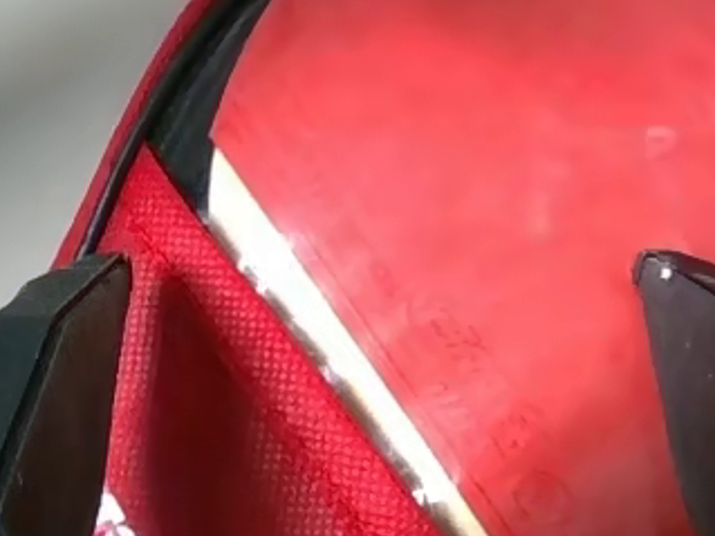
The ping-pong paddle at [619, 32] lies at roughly 0.133 metres from the camera.
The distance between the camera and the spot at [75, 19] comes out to 0.162 metres.
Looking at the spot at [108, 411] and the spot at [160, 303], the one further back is the spot at [160, 303].
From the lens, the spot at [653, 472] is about 0.124 metres away.
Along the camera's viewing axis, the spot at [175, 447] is 0.132 metres out.
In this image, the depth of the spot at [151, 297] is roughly 0.137 metres.
